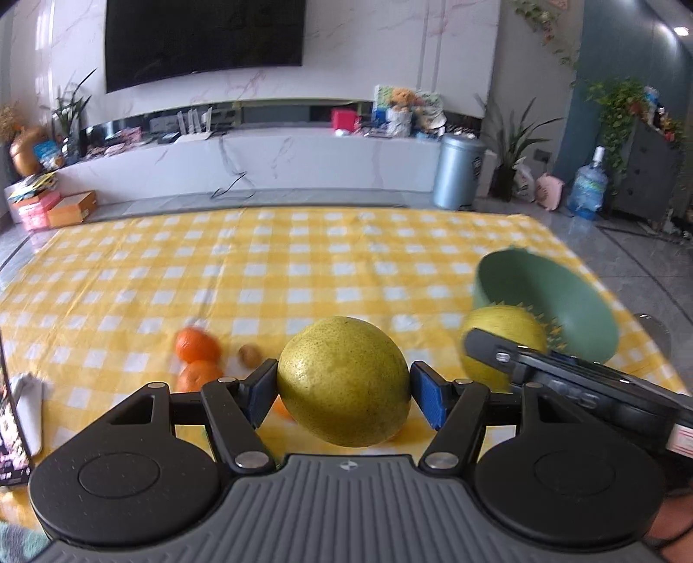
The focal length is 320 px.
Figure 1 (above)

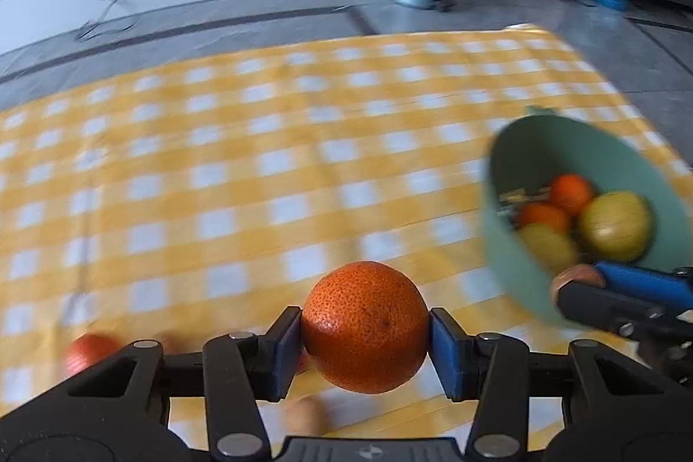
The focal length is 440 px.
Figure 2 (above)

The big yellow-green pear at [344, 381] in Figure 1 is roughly 5.6 cm across.
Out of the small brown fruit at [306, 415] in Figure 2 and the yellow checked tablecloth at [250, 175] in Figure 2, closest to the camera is the small brown fruit.
